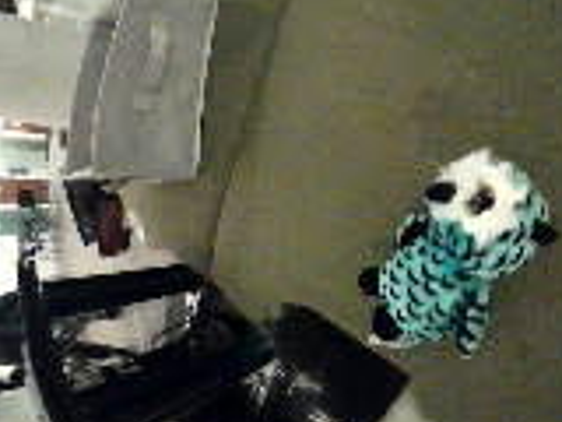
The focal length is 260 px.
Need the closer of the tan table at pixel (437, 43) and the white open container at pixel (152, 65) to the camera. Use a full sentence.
Measured from the camera, the closer of the tan table at pixel (437, 43) and the white open container at pixel (152, 65) is the tan table.
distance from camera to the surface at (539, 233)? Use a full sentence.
The surface at (539, 233) appears at a camera distance of 4.0 in.
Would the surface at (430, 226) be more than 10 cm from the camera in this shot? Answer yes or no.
Yes.
